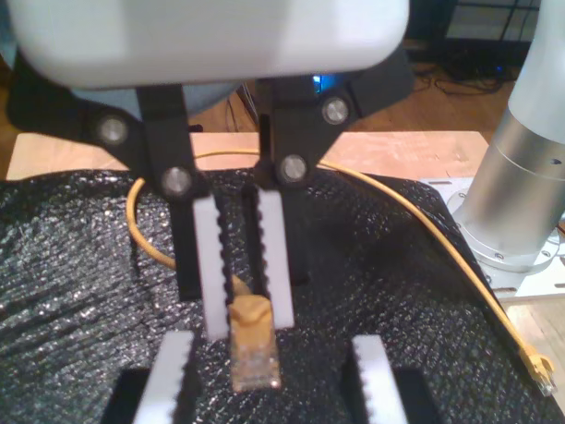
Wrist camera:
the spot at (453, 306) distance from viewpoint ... 17 in.
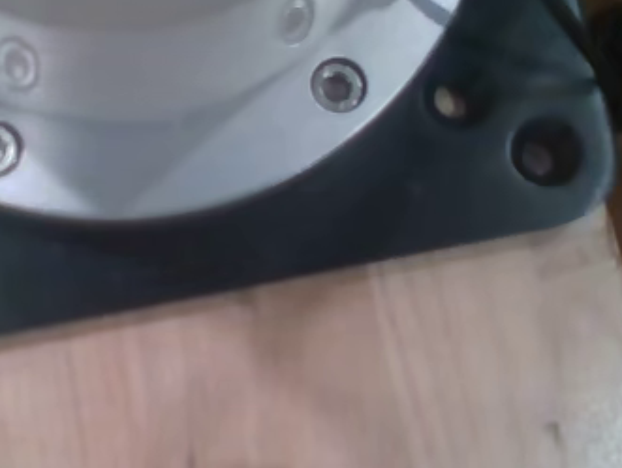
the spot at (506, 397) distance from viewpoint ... 8 in.
